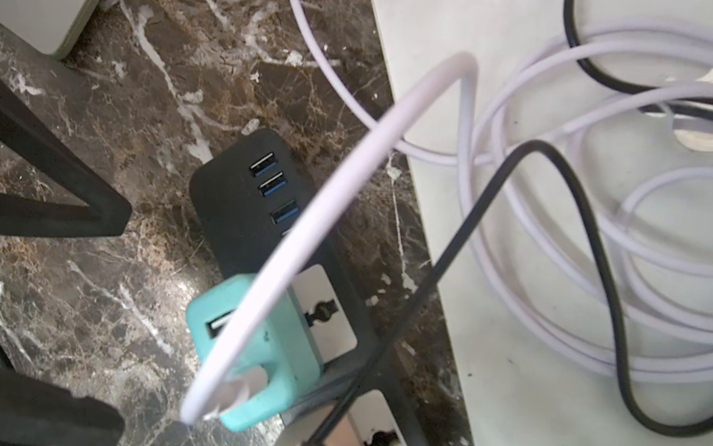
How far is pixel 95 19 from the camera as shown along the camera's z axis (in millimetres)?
233

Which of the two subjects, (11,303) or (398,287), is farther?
(11,303)

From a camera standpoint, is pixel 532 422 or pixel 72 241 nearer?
pixel 532 422

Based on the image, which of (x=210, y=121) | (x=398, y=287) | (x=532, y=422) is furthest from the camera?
(x=210, y=121)

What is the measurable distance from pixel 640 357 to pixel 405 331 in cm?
8.3

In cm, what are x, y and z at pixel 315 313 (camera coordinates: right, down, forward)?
(-1.7, 3.3, 16.4)

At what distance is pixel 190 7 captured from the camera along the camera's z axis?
22.4 cm

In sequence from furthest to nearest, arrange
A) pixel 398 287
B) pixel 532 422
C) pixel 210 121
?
pixel 210 121
pixel 398 287
pixel 532 422

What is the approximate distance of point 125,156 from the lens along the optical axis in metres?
0.22

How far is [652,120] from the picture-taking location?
17.6cm

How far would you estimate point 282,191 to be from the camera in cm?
17.5

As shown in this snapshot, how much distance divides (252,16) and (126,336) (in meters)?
0.17

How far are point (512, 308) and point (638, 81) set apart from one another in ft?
0.30

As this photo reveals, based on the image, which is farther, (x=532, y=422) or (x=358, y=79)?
(x=358, y=79)

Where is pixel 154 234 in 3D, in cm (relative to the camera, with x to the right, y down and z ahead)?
(-10.9, 0.6, 21.2)

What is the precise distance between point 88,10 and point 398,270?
0.22 metres

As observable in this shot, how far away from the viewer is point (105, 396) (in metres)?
0.20

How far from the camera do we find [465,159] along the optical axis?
0.18 m

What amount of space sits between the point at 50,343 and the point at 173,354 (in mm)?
80

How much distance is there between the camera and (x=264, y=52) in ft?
0.71

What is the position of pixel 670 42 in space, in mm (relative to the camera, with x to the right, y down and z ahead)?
(115, -63, 179)

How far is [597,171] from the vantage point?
17.6cm

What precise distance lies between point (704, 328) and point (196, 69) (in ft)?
0.79
